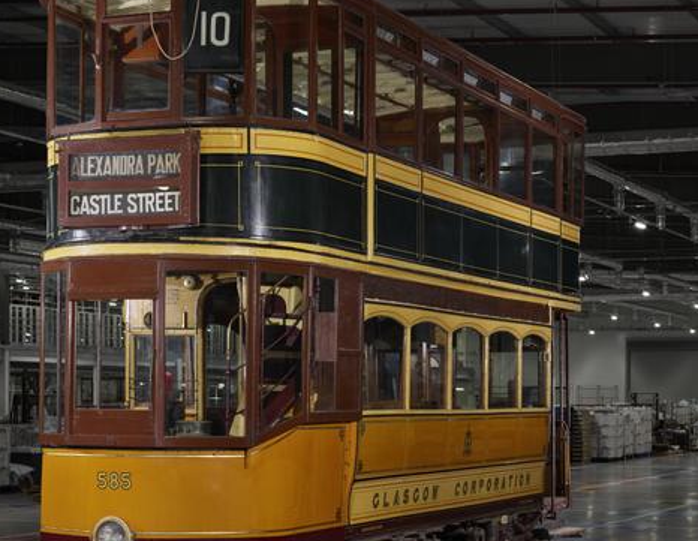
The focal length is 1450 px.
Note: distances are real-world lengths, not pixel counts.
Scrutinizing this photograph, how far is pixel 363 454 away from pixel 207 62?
358 cm

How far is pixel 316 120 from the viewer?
1171 cm

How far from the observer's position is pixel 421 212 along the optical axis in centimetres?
1366

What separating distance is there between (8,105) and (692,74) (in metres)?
12.8

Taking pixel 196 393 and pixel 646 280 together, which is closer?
pixel 196 393

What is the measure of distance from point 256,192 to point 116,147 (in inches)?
45.7

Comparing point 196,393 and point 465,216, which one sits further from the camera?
point 465,216

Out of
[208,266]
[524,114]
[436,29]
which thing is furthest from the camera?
[436,29]

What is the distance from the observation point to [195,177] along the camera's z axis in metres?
11.1

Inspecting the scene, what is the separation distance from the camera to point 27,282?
57.3m

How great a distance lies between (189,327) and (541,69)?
13094 millimetres

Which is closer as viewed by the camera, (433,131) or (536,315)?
(433,131)

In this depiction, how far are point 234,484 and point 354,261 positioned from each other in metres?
2.35

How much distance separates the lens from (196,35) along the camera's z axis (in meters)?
11.3

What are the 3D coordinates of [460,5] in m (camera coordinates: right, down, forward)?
(1.60, -3.81, 21.06)

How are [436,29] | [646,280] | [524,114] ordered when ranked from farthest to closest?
1. [646,280]
2. [436,29]
3. [524,114]

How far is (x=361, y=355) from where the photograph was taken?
12.3 meters

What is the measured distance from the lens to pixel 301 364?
11.5 metres

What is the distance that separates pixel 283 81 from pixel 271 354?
2.21 meters

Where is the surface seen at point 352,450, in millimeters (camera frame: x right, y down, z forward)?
(32, 1511, 12154)

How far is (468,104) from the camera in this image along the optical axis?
14.7m

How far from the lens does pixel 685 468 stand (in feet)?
156

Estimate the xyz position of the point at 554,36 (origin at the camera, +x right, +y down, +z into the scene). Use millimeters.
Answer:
(3217, -3650, 22954)
